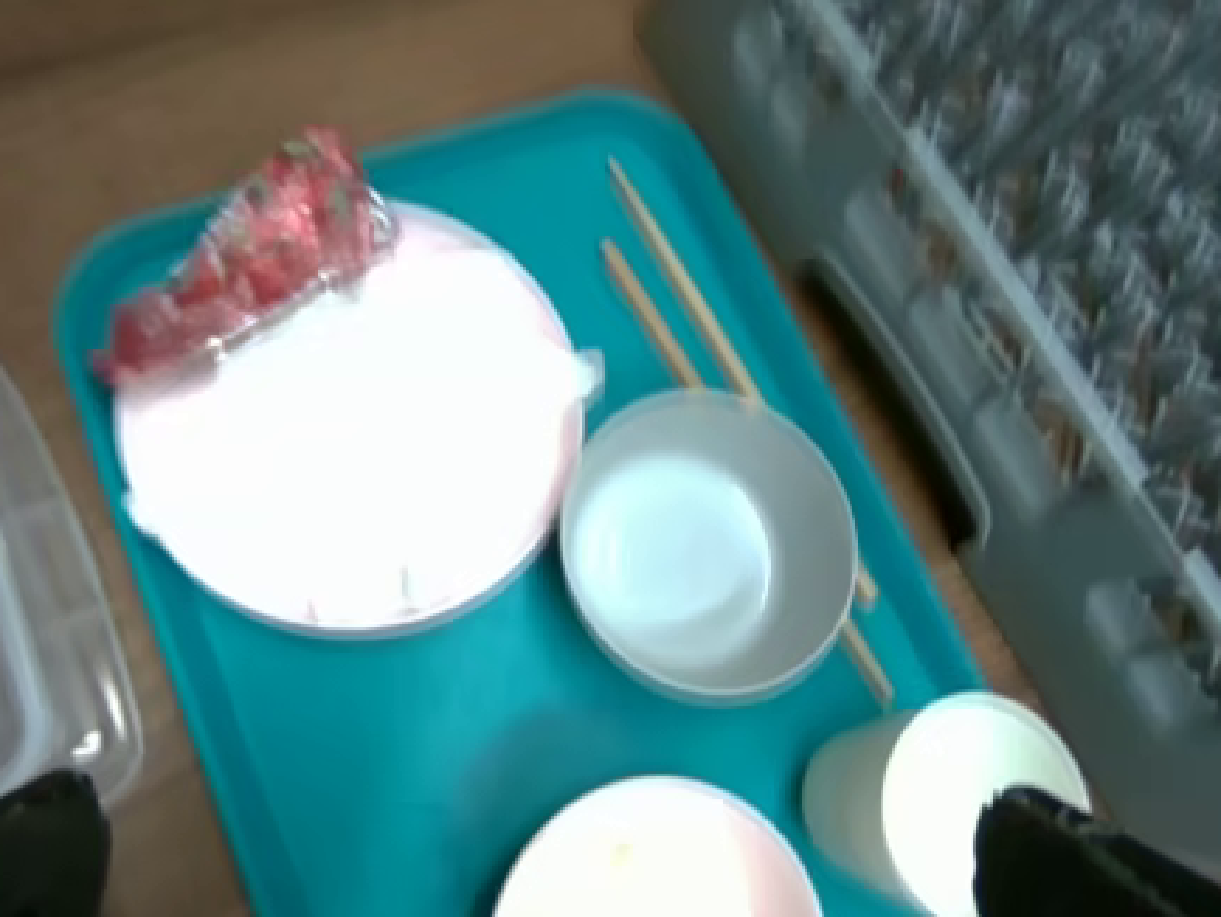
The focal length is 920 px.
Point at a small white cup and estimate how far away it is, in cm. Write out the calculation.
Position in the image: (910, 774)
Edges: (873, 885), (1012, 701)
Apparent size = √((1012 - 873)² + (885 - 701)²) = 231 px
Actual size ≈ 7.9 cm
Depth = focal length · actual size / apparent size = 920 · 7.9 / 231 = 31.5 cm
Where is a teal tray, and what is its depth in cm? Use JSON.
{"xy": [395, 752], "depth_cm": 35.8}
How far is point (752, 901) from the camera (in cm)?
34.4
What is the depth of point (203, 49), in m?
0.43
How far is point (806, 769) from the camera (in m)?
0.38
